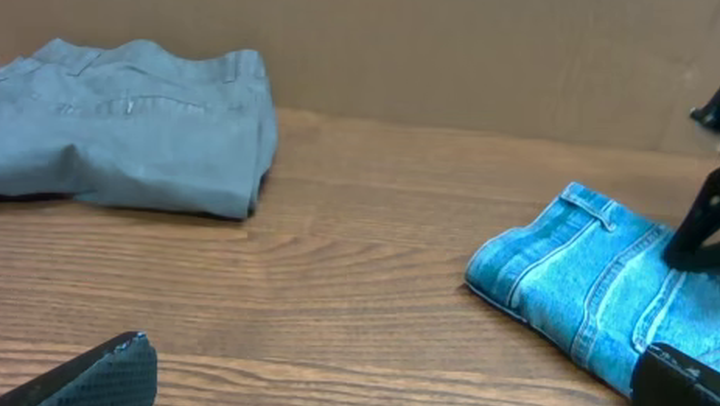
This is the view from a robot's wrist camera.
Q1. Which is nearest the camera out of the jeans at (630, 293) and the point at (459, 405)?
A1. point at (459, 405)

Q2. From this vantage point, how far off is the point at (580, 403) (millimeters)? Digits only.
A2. 289

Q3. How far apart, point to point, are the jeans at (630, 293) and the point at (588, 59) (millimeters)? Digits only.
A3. 324

